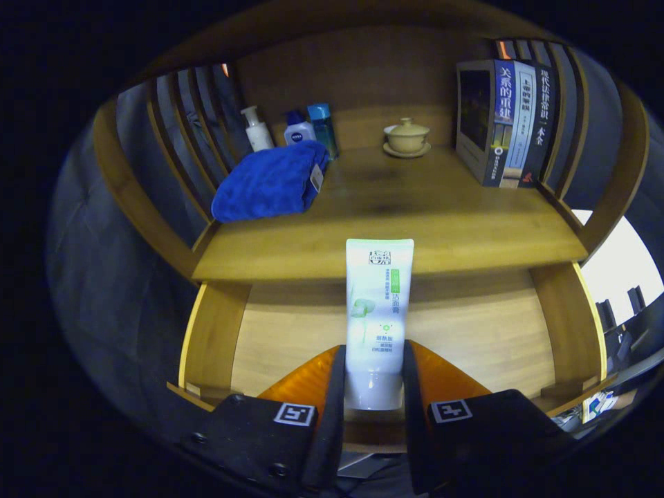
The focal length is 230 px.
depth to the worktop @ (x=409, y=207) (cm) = 28.4
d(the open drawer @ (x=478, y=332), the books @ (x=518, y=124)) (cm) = 35.0
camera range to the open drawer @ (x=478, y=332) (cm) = 25.4
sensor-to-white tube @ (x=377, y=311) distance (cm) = 12.3
